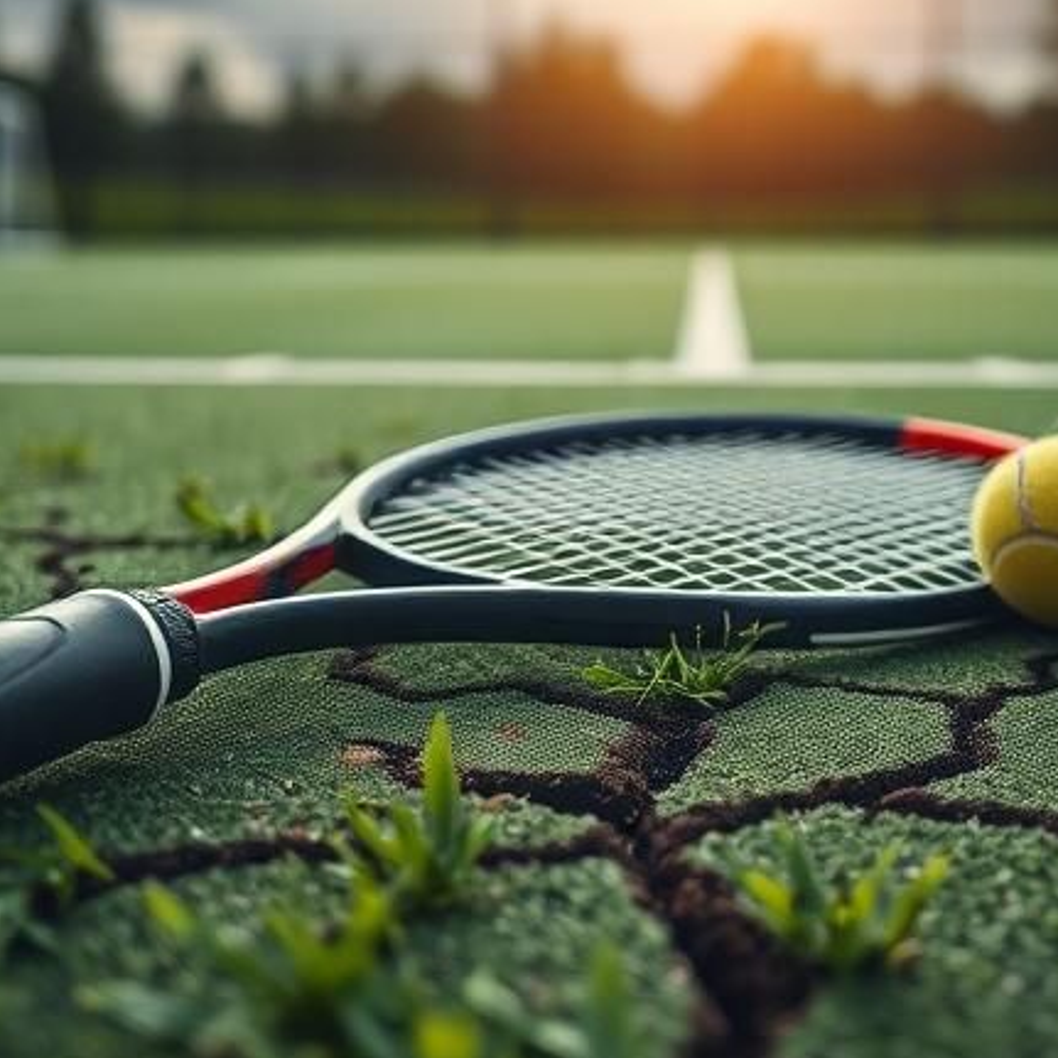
1. Depth check: which is nearer the camera, the tennis racket or the racket head? Answer in a sentence.
In the comparison between the tennis racket and the racket head, the closer to the camera is the tennis racket.
